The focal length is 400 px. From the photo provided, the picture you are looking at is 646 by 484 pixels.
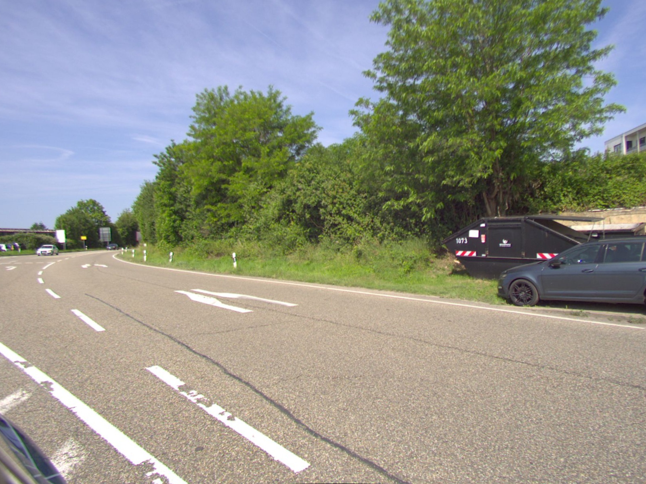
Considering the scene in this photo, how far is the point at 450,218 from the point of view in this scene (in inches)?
659

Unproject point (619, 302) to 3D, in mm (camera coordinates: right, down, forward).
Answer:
(5903, 1166, 7799)

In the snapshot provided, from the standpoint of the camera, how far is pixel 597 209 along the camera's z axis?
1558 centimetres

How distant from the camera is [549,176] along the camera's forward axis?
53.0 feet

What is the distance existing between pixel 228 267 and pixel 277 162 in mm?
9645

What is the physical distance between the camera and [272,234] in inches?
930

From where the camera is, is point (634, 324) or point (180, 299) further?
point (180, 299)

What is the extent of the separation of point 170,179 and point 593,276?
3507 centimetres

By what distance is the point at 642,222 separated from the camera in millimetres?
12569

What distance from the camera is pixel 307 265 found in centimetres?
1908

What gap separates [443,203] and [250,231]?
14.4m

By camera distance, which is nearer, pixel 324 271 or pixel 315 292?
pixel 315 292

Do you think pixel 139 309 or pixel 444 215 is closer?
pixel 139 309

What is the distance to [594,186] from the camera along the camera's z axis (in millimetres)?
15789

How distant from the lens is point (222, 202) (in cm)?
3075

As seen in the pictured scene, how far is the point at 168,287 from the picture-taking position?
585 inches

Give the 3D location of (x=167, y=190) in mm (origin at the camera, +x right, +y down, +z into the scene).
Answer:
(-13417, -4304, 35362)

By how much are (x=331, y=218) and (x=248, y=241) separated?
9198mm

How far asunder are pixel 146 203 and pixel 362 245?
4303 centimetres

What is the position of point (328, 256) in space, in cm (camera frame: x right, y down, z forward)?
(26, 66, 1896)

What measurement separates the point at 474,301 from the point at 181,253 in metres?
30.1

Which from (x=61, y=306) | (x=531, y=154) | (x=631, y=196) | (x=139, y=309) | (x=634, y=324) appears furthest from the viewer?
(x=631, y=196)

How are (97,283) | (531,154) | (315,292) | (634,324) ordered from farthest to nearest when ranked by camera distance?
(97,283)
(531,154)
(315,292)
(634,324)
